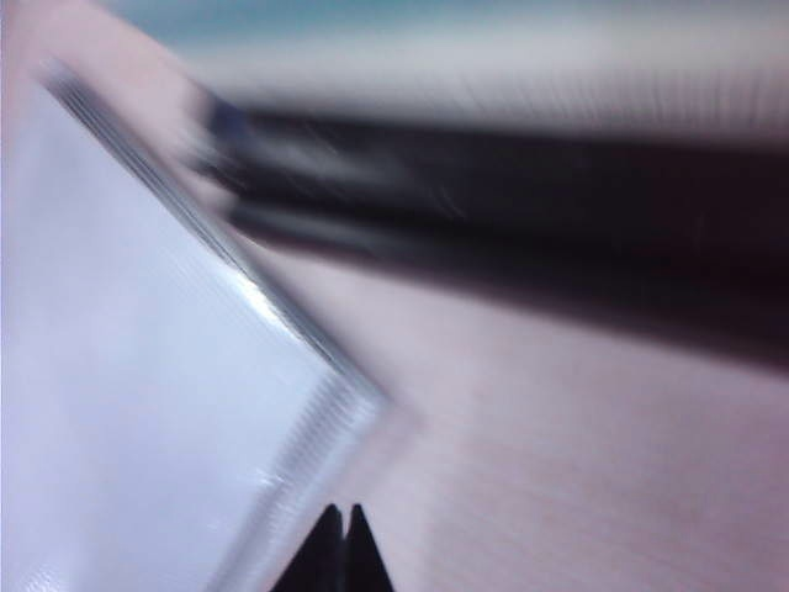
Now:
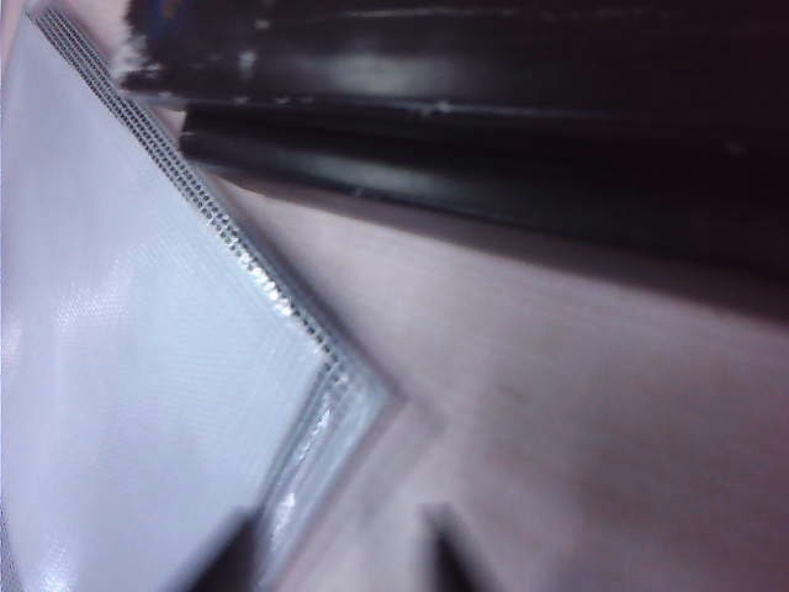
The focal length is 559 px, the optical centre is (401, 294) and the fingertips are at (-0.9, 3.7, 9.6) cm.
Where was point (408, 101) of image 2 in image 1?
[433, 204]
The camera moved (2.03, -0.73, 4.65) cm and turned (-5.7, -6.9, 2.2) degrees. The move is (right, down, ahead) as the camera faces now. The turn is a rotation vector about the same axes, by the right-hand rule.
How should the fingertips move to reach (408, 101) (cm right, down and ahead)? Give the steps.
Match in image 1: (433, 204)
Lens distortion: small
Corrected for the turn = (433, 204) rotated by (5.7, 6.9, -2.2) degrees = (498, 142)
Shift in x = 498 - 408 = 90 px
Pixels from centre = 498 - 401 = 97 px
Depth = (focal length · move right - pixels from centre · move ahead) / shift = (559 · 2.03 - 97 · 4.65) / 90 = (1134.77 - 451.05) / 90 = 683.72 / 90 = 7.6 cm
Right of the camera = (x - centre x) · depth / focal length = (408 - 401) · 7.6 / 559 = 0.1 cm
Down from the camera = (y - centre y) · depth / focal length = (101 - 294) · 7.6 / 559 = -2.6 cm
Offset = (right, down, depth) - fingertips = (0.1, -2.6, 7.6) - (-0.9, 3.7, 9.6) = (1.0, -6.3, -2.0) cm
Would the fingertips close on that exact spot? no
